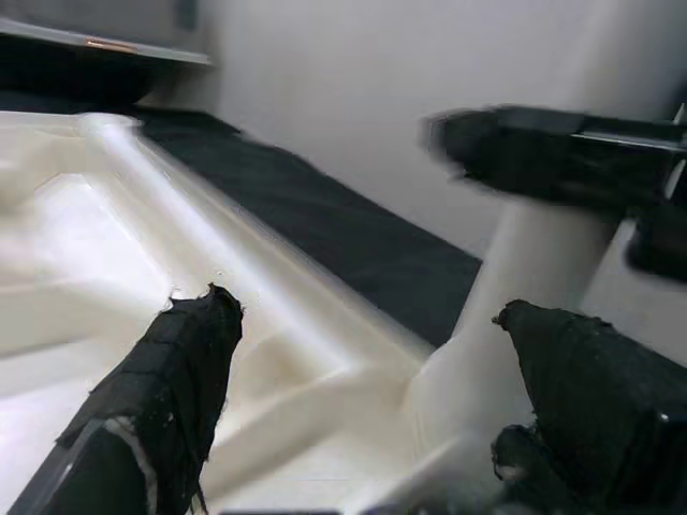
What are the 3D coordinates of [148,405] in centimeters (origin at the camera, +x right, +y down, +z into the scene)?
(-2.8, 2.0, 6.1)

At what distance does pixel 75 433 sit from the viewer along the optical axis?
2.27 inches

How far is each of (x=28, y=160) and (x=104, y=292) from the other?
0.19 meters

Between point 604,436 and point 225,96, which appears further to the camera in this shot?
point 225,96

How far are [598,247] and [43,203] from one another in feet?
1.18

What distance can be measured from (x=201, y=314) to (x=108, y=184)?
13.22 inches

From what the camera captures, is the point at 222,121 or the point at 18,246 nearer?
the point at 18,246

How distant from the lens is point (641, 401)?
0.06 meters

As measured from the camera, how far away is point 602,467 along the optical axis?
6.8 cm

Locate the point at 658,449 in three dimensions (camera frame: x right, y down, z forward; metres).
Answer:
(0.044, 0.027, 0.062)

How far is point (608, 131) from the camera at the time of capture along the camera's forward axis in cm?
12.9

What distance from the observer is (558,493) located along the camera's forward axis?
0.08 metres

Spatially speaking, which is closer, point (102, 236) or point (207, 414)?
point (207, 414)

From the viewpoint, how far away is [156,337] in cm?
7.5

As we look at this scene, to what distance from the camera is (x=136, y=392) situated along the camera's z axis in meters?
0.06

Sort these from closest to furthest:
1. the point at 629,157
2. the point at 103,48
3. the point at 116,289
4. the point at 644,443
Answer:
the point at 644,443
the point at 629,157
the point at 116,289
the point at 103,48

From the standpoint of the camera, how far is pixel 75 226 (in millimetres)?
310

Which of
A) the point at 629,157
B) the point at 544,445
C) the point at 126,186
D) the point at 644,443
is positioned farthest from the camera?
the point at 126,186

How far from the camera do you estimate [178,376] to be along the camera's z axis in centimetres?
7.0

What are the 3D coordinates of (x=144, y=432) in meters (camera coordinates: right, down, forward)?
(-0.028, 0.024, 0.060)

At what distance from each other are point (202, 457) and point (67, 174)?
1.220 feet

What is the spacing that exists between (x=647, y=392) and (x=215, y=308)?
77 mm

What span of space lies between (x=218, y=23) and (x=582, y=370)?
0.88 meters
